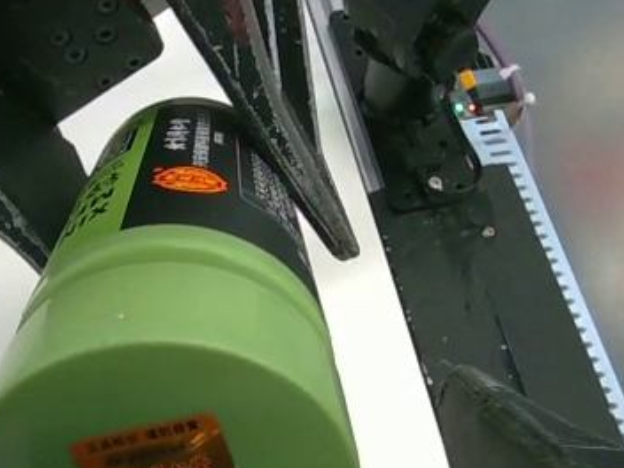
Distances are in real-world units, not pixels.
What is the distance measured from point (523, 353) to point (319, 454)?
0.433 meters

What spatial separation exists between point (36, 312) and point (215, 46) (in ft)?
0.232

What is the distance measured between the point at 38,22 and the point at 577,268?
44.9 centimetres

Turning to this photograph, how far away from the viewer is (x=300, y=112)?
0.566 feet

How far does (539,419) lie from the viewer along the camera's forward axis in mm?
113

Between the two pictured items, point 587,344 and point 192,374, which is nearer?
point 192,374

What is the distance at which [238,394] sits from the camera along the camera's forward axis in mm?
75

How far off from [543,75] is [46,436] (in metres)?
0.604

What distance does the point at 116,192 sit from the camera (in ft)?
0.377

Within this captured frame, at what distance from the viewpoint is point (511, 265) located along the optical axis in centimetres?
51.8

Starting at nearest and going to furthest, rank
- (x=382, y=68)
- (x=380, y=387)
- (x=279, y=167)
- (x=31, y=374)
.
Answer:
(x=31, y=374), (x=279, y=167), (x=380, y=387), (x=382, y=68)

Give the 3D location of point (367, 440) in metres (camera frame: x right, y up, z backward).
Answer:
(0.036, -0.135, -0.448)

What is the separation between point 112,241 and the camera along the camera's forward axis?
3.70 inches

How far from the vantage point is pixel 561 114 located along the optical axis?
23.43 inches

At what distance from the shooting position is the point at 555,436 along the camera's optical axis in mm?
104

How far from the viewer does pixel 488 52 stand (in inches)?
24.35

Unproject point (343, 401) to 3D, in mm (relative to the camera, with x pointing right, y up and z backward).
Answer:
(4, -21, -86)

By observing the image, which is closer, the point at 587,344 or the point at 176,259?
the point at 176,259

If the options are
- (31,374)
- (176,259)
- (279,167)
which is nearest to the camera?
(31,374)

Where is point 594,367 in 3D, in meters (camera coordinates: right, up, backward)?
(0.192, -0.092, -0.486)

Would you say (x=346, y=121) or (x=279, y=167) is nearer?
(x=279, y=167)

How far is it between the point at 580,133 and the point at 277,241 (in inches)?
20.98
